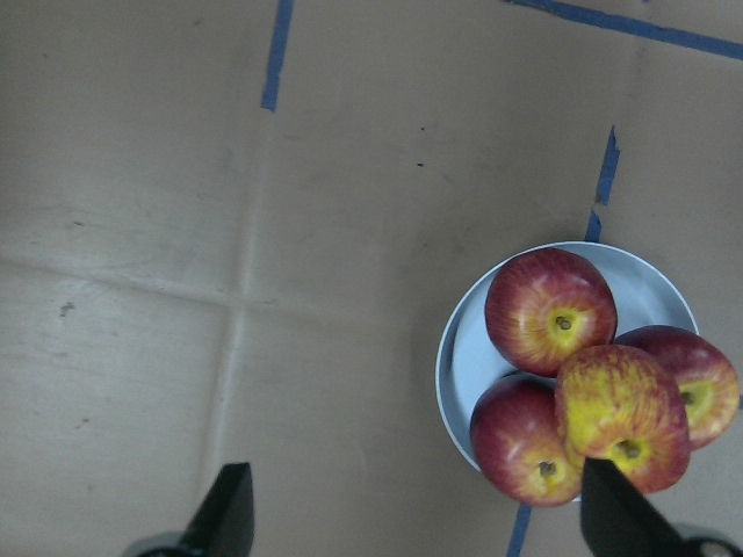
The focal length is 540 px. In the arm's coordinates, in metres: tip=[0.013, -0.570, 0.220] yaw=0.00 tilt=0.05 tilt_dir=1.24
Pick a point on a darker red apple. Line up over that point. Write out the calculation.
Darker red apple: at (519, 453)
Where the gripper would land: (388, 346)
Error right in the picture ~ 0.074 m
Error up in the picture ~ -0.054 m
Picture right, in the arm's axes = (cos(yaw), sin(yaw)) = (cos(0.00), sin(0.00)) = (1.000, 0.000)
Picture up, in the arm's axes = (-sin(yaw), cos(yaw)) = (0.000, 1.000)
Move = error right * picture right + error up * picture up = 0.074 * (1.000, 0.000) + (-0.054) * (0.000, 1.000) = (0.074, -0.054) m
New position = tip + move = (0.013, -0.570) + (0.074, -0.054) = (0.087, -0.624) m
Distance to move = sqrt(0.074**2 + (-0.054)**2) = 0.092 m
Lined up before the move (within 0.02 m)? 0.092 >= 0.02, so no
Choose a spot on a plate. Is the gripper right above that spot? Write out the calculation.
Plate: at (470, 364)
Where the gripper would land: (388, 346)
Error right in the picture ~ 0.056 m
Error up in the picture ~ -0.012 m
Picture right, in the arm's axes = (cos(yaw), sin(yaw)) = (cos(0.00), sin(0.00)) = (1.000, 0.000)
Picture up, in the arm's axes = (-sin(yaw), cos(yaw)) = (0.000, 1.000)
Move = error right * picture right + error up * picture up = 0.056 * (1.000, 0.000) + (-0.012) * (0.000, 1.000) = (0.056, -0.012) m
New position = tip + move = (0.013, -0.570) + (0.056, -0.012) = (0.069, -0.582) m
Distance to move = sqrt(0.056**2 + (-0.012)**2) = 0.057 m
Lined up (within 0.02 m)? 0.057 >= 0.02, so no
